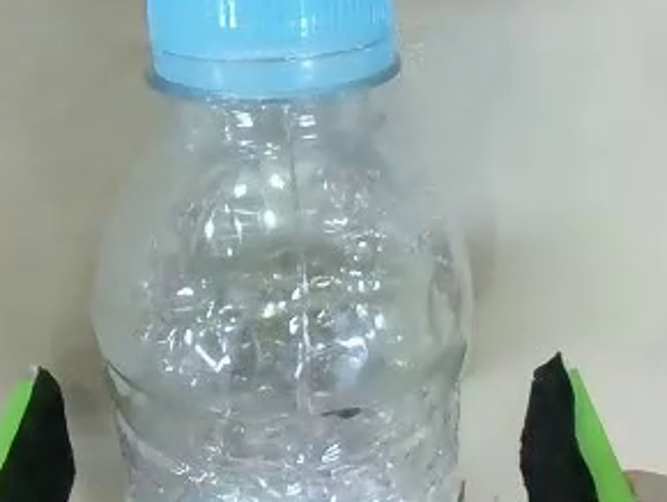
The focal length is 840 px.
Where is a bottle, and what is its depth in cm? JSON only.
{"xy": [281, 277], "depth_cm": 10.3}
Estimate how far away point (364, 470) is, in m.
0.111
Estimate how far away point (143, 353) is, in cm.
11.0
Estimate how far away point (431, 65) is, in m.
0.138
